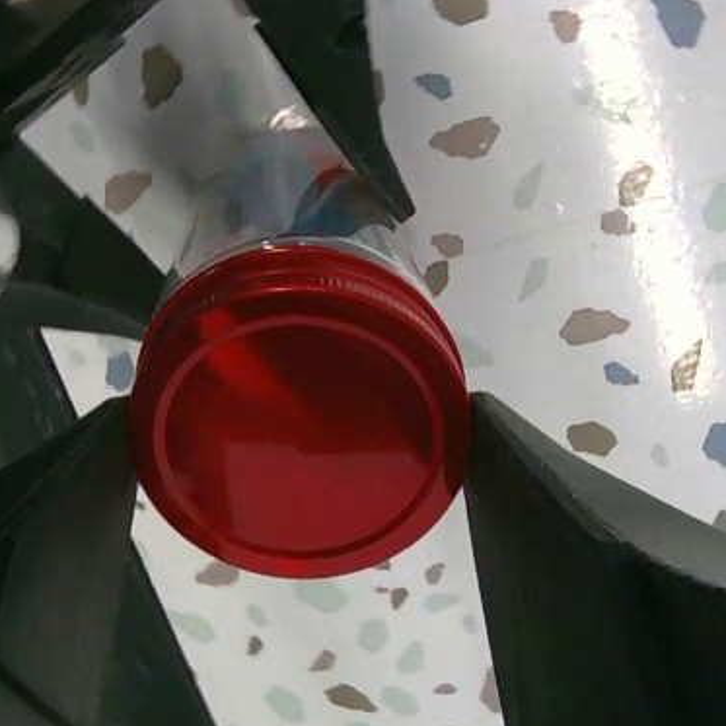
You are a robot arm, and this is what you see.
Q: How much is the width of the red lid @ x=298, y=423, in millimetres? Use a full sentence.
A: To grasp the red lid @ x=298, y=423, the gripper must open about 58 mm.
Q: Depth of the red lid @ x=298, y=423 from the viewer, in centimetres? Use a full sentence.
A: The z-distance from the camera to the red lid @ x=298, y=423 is 13.5 cm.
